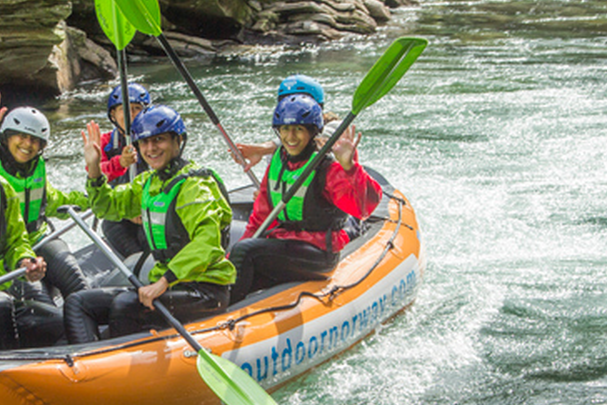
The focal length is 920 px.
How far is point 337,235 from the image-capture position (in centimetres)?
543

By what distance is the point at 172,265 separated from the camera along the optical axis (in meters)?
4.59

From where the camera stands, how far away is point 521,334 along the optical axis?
5.70m

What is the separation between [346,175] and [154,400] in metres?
1.65

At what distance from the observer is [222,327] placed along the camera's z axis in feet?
15.1

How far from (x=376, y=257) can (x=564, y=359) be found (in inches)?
46.3

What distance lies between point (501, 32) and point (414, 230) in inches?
407

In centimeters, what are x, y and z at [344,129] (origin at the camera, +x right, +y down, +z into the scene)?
(21, -39, 499)

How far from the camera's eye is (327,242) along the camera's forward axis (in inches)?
209

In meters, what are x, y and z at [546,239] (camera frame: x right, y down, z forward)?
(1.83, 0.27, 7.35)

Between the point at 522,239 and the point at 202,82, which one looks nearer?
the point at 522,239

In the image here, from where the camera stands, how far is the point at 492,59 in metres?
13.8

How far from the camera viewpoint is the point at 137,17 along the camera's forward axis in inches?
240

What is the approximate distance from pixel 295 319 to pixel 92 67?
28.2ft

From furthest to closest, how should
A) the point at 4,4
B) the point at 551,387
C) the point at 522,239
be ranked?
the point at 4,4 > the point at 522,239 > the point at 551,387

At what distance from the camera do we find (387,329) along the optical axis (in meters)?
5.74

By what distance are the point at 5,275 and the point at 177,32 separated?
1082 cm

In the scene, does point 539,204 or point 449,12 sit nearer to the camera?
point 539,204

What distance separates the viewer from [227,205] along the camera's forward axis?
15.5ft

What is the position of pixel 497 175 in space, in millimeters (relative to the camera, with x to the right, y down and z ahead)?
(1791, -255, 8893)

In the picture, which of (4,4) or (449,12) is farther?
(449,12)

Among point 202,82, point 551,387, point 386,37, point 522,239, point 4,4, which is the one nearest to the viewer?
point 551,387

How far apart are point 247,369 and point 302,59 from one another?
10.1 metres
